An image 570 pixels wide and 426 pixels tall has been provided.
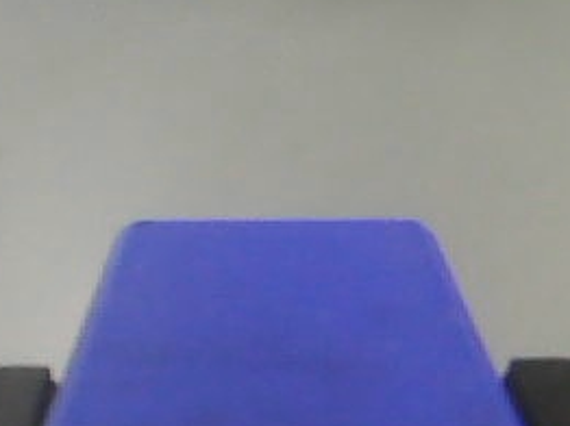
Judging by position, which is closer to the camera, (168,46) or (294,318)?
(294,318)

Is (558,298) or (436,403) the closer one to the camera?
(436,403)

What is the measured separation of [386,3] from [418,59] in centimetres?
22.1

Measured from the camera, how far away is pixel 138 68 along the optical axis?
2029mm

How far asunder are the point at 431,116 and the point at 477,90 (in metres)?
0.126

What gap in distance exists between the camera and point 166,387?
0.098 meters

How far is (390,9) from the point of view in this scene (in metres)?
2.225

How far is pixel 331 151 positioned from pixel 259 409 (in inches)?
69.15

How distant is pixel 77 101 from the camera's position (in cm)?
195.5

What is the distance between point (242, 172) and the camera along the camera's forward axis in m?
1.797

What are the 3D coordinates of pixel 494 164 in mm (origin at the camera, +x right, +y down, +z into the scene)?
(353, -83, 1813)

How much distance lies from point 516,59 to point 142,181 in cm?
78.4

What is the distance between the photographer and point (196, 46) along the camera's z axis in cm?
208.5

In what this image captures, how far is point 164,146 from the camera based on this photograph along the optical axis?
6.169 feet

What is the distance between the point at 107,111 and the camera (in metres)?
1.924

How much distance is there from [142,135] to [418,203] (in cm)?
50.6

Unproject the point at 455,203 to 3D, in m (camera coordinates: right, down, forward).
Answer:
(0.275, -0.017, 1.741)

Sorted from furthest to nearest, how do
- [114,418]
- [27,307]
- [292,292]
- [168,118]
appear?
[168,118]
[27,307]
[292,292]
[114,418]

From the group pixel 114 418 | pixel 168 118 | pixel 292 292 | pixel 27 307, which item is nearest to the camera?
pixel 114 418

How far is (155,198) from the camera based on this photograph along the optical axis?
1.786m

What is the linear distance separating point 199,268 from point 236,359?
0.020 meters

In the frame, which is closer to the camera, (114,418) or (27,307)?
(114,418)

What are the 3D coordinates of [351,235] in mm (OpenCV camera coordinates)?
(8, 3, 129)
